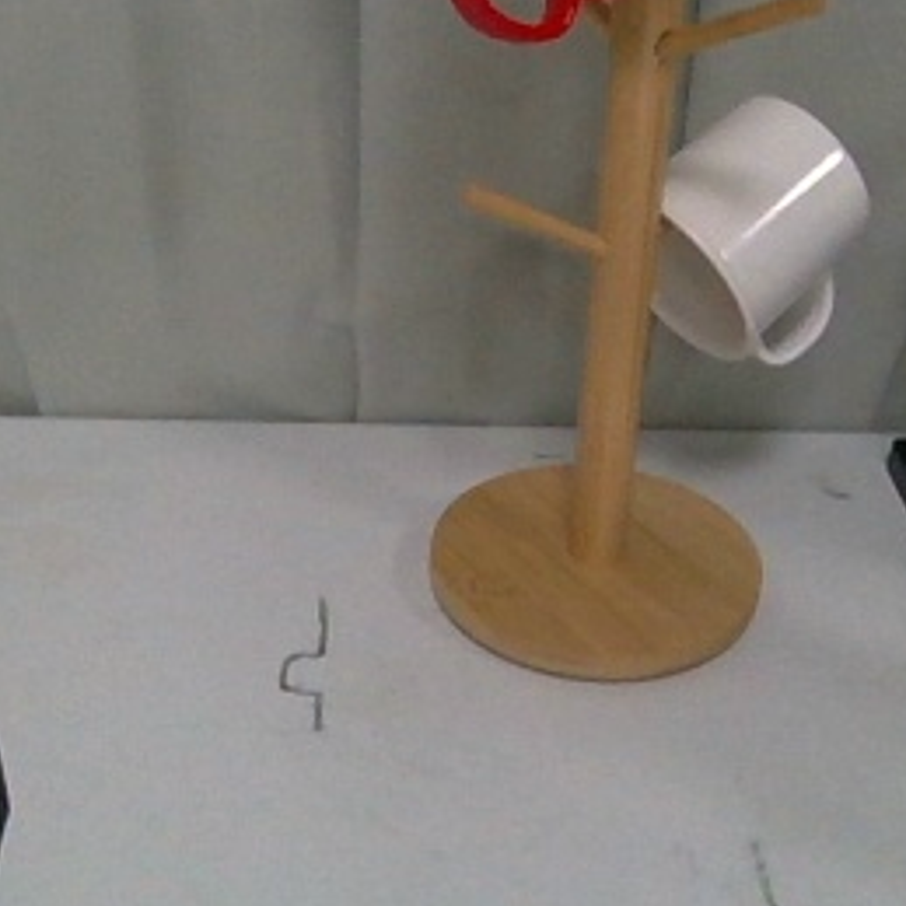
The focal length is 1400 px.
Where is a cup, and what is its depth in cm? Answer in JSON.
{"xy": [764, 204], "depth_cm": 47.0}
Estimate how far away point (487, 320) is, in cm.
59.8
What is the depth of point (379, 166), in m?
0.547
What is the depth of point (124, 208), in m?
0.564
